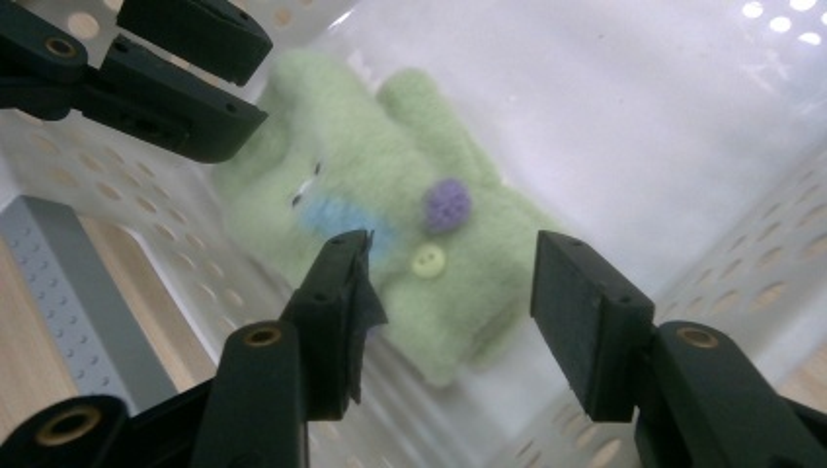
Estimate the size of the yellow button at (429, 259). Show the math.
Actual size ≈ 1.1 cm
Endpoints: (420, 278), (436, 246)
Apparent size = √((436 − 420)² + (278 − 246)²) = 36 px
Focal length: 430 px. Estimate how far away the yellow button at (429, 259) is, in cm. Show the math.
Depth = focal length × actual size / apparent size = 430 × 1.1 / 36 = 13.1 cm
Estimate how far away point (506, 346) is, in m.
0.155
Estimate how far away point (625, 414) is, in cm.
7.2
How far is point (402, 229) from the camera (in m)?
0.125
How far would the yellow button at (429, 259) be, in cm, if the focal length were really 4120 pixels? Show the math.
Depth = focal length × actual size / apparent size = 4120 × 1.1 / 36 = 125.9 cm
